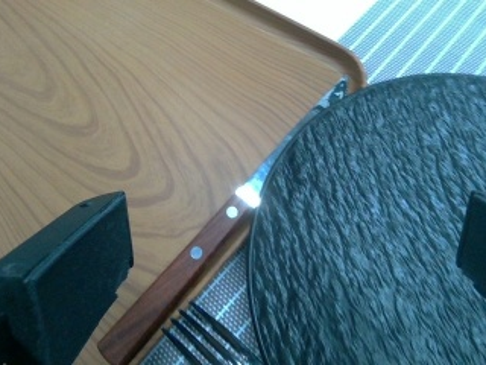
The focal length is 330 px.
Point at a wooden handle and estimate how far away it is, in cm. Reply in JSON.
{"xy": [148, 315], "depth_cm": 15.7}
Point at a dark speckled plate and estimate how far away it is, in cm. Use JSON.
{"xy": [363, 298], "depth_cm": 14.6}
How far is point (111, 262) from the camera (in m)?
0.08
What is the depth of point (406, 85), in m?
0.18
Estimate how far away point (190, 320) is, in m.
0.16
